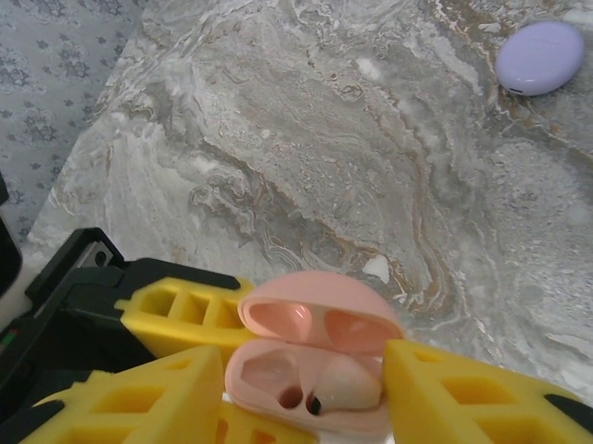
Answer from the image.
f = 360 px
How far would my fingertips travel in a straight line to get to the closed lilac case at pixel 540,57? 254 millimetres
How far would my fingertips travel in a straight line to get to the open salmon-pink charging case at pixel 310,356? 9 millimetres
